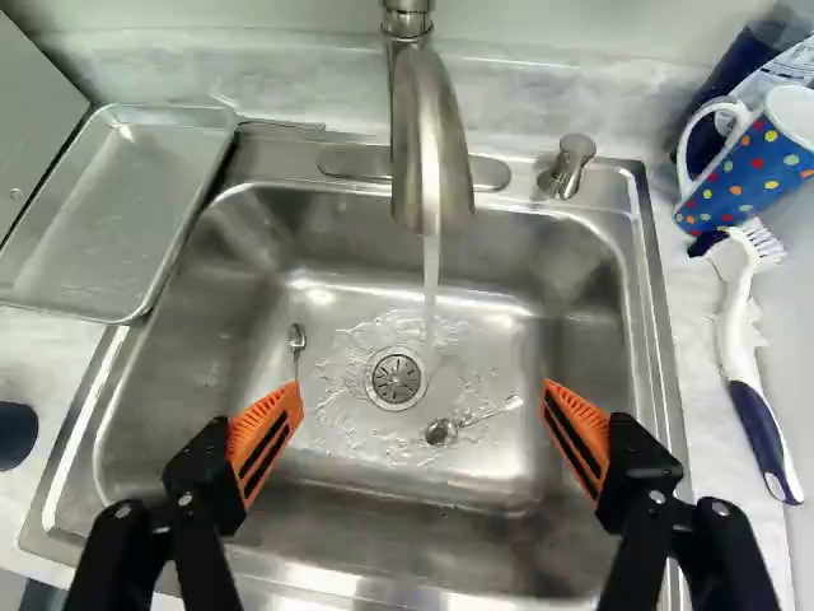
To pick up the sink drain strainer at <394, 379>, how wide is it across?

~10.4 cm

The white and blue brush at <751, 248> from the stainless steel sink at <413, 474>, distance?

~51.2 cm

